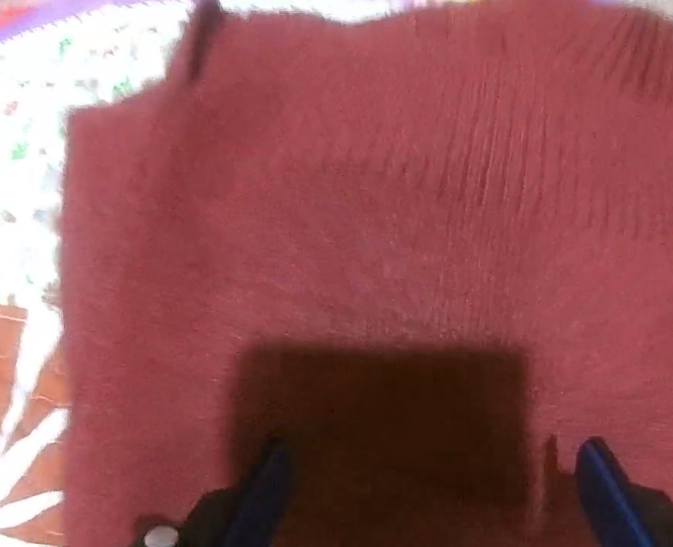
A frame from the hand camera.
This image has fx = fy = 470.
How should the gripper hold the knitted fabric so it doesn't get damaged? Gently, without snagging the knit
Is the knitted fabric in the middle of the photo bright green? No, the knitted fabric is a dark red colour.
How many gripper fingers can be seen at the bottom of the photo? Two
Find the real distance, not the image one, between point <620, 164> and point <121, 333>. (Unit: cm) approximately 19.9 centimeters
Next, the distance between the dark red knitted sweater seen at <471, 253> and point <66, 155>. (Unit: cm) approximately 17.3 centimeters
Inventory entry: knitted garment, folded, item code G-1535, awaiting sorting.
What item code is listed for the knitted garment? G-1535
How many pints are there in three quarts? There are six pints in three quarts.
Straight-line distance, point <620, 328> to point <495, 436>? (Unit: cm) approximately 6.4 centimeters
